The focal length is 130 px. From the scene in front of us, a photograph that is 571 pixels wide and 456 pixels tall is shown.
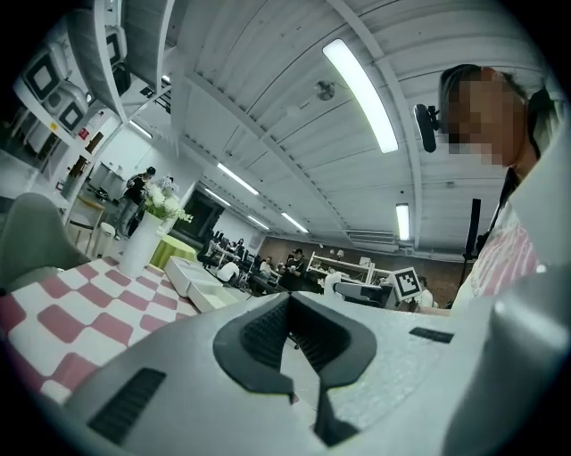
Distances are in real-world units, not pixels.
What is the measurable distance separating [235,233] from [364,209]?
450.2 cm

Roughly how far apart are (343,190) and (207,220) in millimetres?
5014

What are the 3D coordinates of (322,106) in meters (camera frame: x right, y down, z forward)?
(0.450, -1.554, 1.360)

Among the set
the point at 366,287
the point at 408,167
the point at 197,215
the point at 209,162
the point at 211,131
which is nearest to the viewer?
the point at 366,287

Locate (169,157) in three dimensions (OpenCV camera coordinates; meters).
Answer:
(-3.803, -2.250, 3.213)

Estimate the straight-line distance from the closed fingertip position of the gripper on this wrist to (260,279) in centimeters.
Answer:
281.5

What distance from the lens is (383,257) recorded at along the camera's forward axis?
11.780ft

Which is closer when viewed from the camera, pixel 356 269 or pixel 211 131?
pixel 211 131

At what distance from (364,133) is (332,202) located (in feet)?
6.22

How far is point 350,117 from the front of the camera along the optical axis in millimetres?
1341

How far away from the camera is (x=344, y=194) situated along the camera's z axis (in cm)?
275.9

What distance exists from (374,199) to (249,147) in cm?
284.4

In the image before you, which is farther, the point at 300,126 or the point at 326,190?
the point at 326,190

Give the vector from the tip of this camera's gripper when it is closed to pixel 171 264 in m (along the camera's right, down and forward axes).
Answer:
(-0.564, 0.126, 0.409)

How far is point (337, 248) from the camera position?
177.97 inches

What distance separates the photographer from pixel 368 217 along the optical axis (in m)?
3.09

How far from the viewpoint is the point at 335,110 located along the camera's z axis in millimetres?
1347

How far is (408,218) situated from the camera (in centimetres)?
189.3

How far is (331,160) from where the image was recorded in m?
2.14

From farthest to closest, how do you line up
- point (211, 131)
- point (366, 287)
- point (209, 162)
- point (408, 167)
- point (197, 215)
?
1. point (197, 215)
2. point (209, 162)
3. point (211, 131)
4. point (408, 167)
5. point (366, 287)

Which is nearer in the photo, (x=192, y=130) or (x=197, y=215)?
(x=192, y=130)

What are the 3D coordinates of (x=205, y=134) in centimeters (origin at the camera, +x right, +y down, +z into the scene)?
(-197.6, -225.3, 258.1)

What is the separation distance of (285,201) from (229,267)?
2550 millimetres

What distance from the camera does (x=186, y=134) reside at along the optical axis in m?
2.79

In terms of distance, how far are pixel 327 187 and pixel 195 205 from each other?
16.063 feet

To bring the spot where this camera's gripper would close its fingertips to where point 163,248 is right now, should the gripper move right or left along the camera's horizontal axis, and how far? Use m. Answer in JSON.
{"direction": "left", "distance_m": 1.410}

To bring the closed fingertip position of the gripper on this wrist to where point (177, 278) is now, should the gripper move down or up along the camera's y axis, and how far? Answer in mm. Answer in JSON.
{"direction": "down", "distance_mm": 170}
